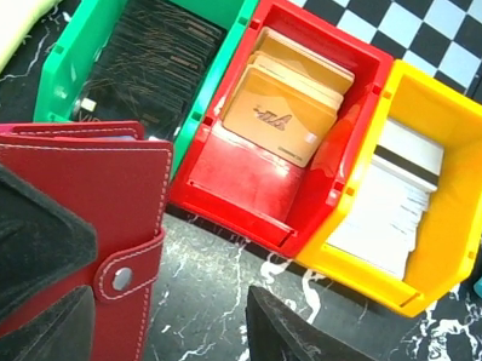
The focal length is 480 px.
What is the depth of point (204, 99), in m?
0.359
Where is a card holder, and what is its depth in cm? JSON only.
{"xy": [98, 168], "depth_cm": 16.0}
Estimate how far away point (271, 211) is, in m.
0.433
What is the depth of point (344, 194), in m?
0.363
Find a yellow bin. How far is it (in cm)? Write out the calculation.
Position in the image: (472, 135)
Edge pixels: (367, 296), (467, 98)
Span in the image = √((467 − 367)² + (296 − 98)²) = 222 px
True span ≈ 18.4 cm
Depth = focal length × true span ÷ span in the image = 480 × 18.4 ÷ 222 = 39.8 cm
